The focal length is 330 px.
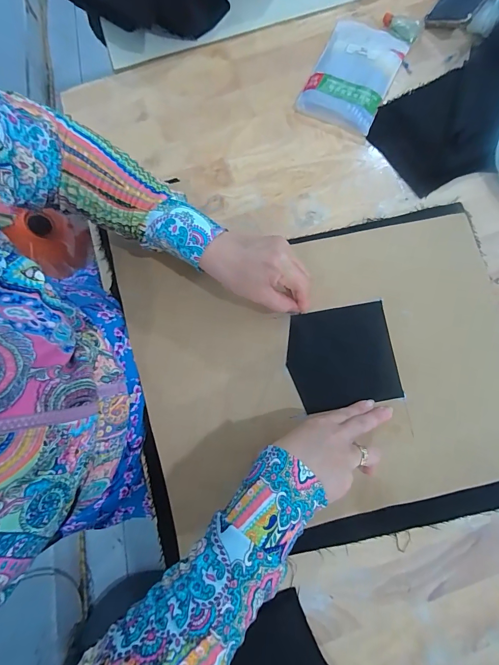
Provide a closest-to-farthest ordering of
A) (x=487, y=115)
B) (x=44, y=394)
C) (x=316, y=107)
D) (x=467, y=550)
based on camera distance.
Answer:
(x=44, y=394) < (x=467, y=550) < (x=487, y=115) < (x=316, y=107)

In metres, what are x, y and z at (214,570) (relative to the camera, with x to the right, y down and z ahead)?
(-0.018, 0.157, 0.225)

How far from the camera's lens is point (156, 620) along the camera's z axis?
21.7 cm

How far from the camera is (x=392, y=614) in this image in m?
0.32

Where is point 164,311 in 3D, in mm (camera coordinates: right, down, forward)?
(-91, -25, 408)

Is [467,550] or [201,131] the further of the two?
[201,131]

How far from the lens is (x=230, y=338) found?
39.1cm

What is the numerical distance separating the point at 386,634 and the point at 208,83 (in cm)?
73.4

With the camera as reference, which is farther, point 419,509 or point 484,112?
point 484,112

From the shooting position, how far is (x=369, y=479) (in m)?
0.33

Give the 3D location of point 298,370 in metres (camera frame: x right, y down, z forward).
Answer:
(0.065, 0.044, 0.374)

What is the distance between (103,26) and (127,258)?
0.43m

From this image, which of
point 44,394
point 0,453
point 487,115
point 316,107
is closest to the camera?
point 0,453

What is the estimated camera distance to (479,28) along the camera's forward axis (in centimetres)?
42.1

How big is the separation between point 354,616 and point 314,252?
0.40 metres

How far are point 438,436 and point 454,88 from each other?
455 millimetres

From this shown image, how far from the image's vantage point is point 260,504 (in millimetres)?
240

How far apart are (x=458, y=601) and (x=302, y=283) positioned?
362 millimetres

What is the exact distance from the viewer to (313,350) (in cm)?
37.8

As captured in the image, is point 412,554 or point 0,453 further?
point 412,554

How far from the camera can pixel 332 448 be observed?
0.928 feet

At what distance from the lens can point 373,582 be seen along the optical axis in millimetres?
325

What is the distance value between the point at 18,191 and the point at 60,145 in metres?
0.06
